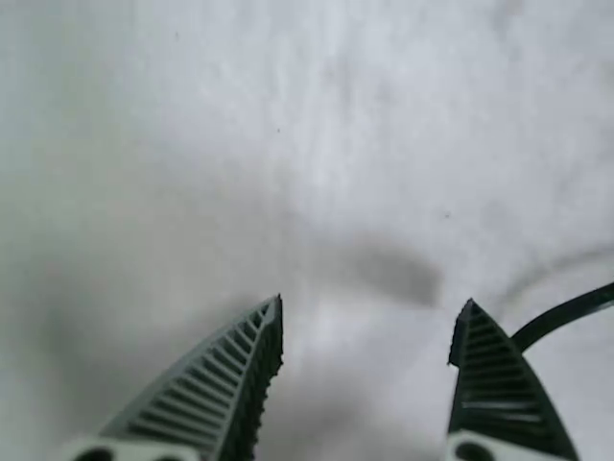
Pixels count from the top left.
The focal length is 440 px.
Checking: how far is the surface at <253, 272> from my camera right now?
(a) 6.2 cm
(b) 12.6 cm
b
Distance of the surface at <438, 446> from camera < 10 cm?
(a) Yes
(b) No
b
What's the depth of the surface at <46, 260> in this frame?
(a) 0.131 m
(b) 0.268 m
a
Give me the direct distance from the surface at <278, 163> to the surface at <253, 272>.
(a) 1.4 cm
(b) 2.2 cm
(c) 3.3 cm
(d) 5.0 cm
c
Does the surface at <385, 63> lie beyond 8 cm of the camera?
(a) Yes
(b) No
a
